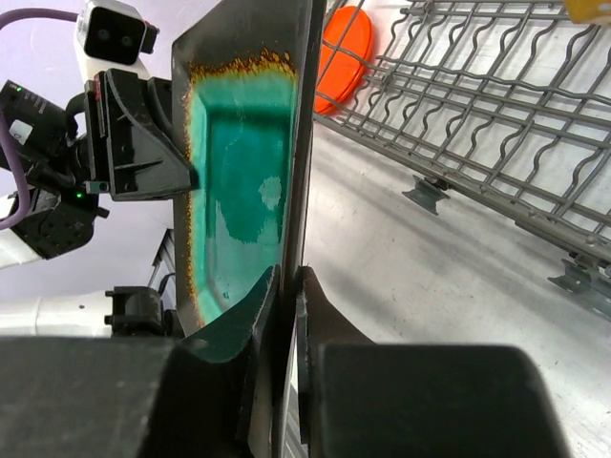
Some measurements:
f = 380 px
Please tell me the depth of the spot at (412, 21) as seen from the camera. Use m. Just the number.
0.420
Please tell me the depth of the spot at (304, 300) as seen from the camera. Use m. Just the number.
0.105
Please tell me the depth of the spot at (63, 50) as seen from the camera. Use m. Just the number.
0.632
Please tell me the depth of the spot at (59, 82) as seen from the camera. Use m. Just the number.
0.648
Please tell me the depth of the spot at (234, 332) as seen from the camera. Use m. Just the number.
0.082
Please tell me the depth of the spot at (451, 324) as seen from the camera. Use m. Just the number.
0.302
